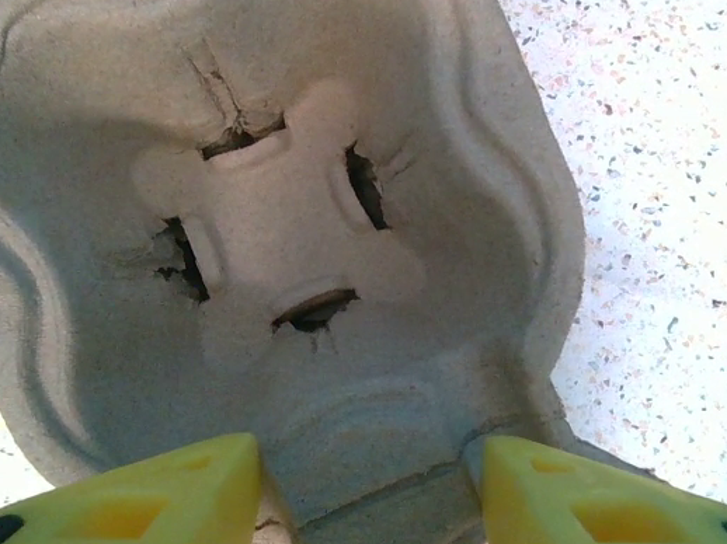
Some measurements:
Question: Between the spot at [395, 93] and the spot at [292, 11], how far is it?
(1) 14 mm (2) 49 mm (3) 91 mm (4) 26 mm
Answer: 4

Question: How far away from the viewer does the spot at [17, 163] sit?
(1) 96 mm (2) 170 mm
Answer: 1

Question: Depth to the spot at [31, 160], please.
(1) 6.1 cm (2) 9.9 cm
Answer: 2

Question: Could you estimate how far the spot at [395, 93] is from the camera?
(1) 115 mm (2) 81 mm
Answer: 1

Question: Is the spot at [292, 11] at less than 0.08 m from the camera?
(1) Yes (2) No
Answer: 2

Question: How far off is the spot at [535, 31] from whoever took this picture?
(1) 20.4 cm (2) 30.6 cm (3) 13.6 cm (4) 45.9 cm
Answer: 1

